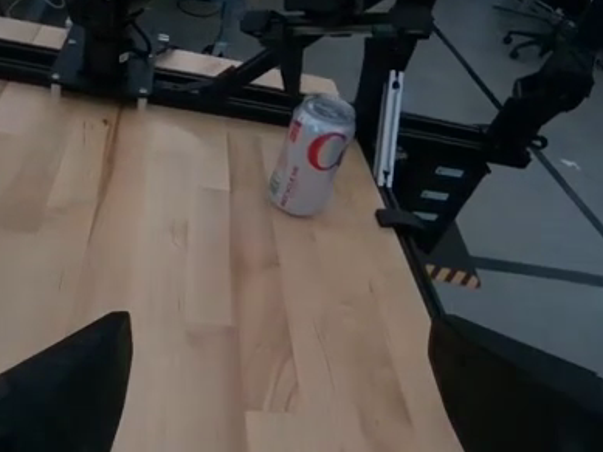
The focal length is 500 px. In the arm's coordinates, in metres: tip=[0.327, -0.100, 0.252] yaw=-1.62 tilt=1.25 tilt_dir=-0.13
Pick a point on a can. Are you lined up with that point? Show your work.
Can: pixel (324, 118)
Where the gripper would land if lowered vertically: below the picture
Offset right in the picture ≈ 0.093 m
Offset up in the picture ≈ 0.391 m
Picture right, in the arm's axes = (cos(yaw), sin(yaw)) = (cos(-1.62), sin(-1.62)) = (-0.049, -0.999)
Picture up, in the arm's axes = (-sin(yaw), cos(yaw)) = (0.999, -0.049)
Move = offset right × picture right + offset up × picture up = 0.093 × (-0.049, -0.999) + 0.391 × (0.999, -0.049) = (0.386, -0.112) m
Target = tip + move = (0.327, -0.100) + (0.386, -0.112) = (0.713, -0.212) m
Distance to move = √(0.386² + (-0.112)²) = 0.402 m
Lined up (within 0.02 m)? 0.402 ≥ 0.02, so no
